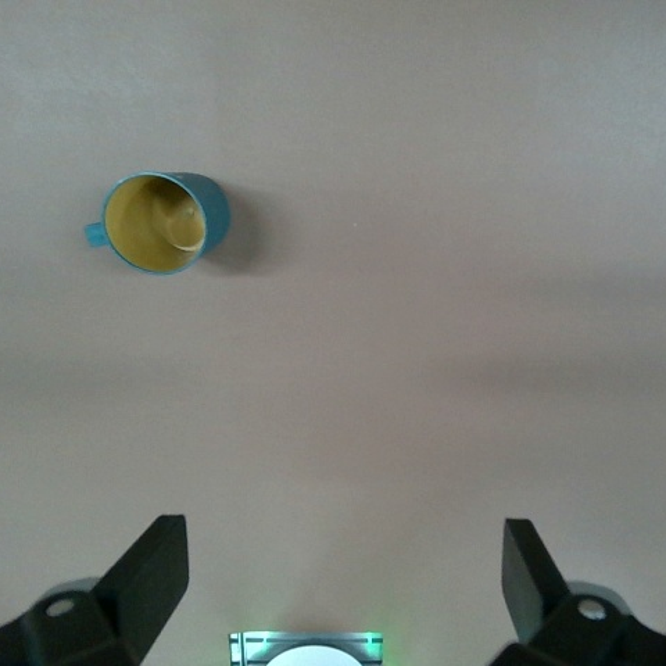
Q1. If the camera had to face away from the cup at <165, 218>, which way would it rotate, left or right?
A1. right

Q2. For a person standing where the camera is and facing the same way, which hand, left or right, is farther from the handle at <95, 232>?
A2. right

